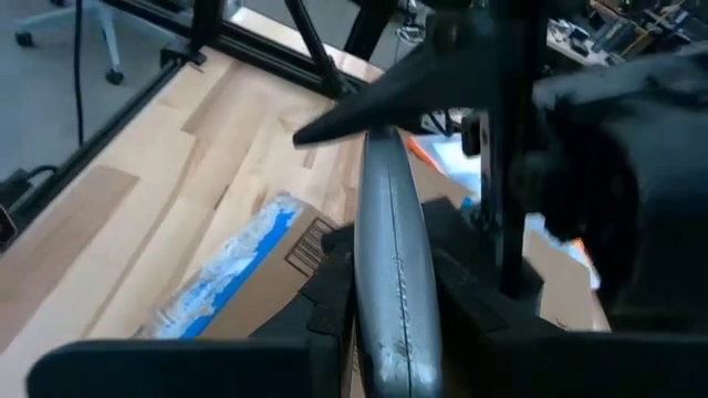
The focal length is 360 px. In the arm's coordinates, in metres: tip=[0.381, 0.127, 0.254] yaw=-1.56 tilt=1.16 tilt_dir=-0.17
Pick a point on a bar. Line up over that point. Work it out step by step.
Bar: pixel (393, 278)
Going straight down, the gripper lands at: (386, 260)
Gap right in the image ~ -0.010 m
Gap up in the image ~ -0.020 m
Image right, in the arm's axes = (cos(yaw), sin(yaw)) = (cos(-1.56), sin(-1.56)) = (0.011, -1.000)
Image up, in the arm's axes = (-sin(yaw), cos(yaw)) = (1.000, 0.011)
Move = gap right * image right + gap up * image up = -0.010 * (0.011, -1.000) + (-0.020) * (1.000, 0.011) = (-0.020, 0.010) m
New position = tip + move = (0.381, 0.127) + (-0.020, 0.010) = (0.361, 0.137) m
Distance to move = sqrt((-0.020)**2 + 0.010**2) = 0.022 m
Lined up already (within 0.02 m)? 0.022 >= 0.02, so no
